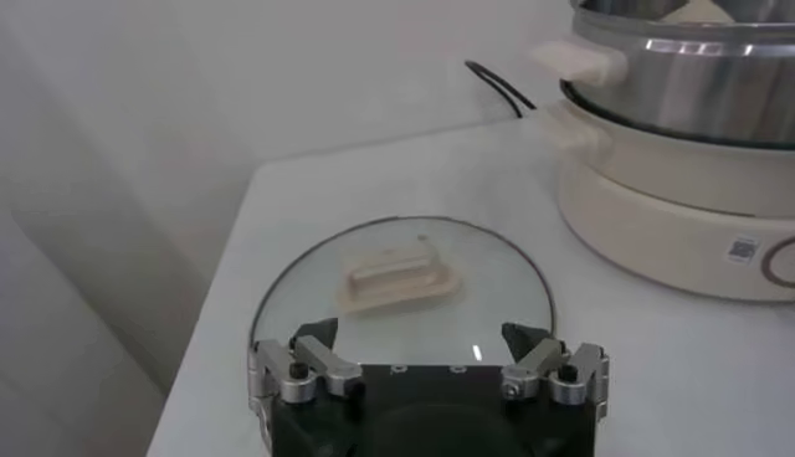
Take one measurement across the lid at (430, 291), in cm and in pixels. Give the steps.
Real size ~ 26.5 cm
Edge pixels: (268, 291), (548, 291)
Size in pixels = 548 - 268 = 280 px
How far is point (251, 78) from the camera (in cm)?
57.3
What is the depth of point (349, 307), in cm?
34.9
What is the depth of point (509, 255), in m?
0.41
